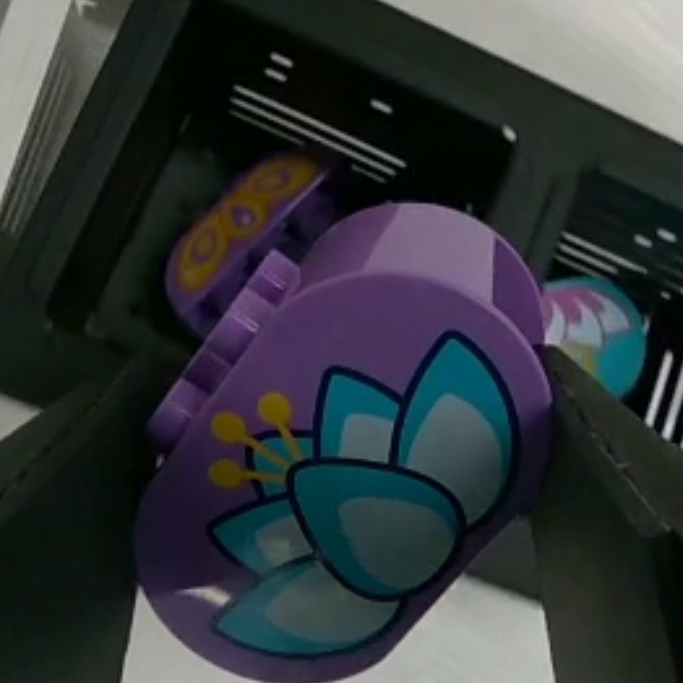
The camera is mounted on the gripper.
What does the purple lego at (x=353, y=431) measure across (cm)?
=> Approximately 4.3 cm.
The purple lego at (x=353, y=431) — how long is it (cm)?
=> close to 6.8 cm
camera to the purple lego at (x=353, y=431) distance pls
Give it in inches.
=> Roughly 4.9 in from the viewpoint.
